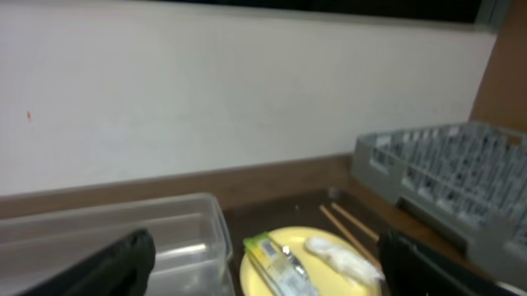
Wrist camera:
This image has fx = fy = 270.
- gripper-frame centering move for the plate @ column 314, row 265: right by 7.3 centimeters and down by 26.1 centimeters
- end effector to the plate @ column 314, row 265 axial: 21.0 centimeters
